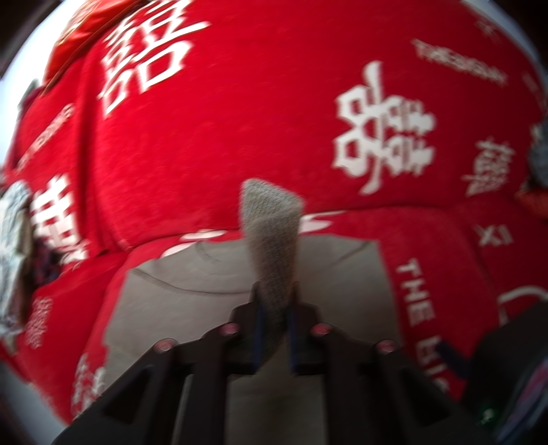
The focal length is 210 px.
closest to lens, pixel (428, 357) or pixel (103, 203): pixel (428, 357)
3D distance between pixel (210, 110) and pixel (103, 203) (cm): 32.2
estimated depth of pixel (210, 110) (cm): 25.5
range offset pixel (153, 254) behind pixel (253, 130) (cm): 12.5
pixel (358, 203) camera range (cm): 34.7
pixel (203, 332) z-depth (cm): 24.1
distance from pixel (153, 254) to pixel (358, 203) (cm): 42.0
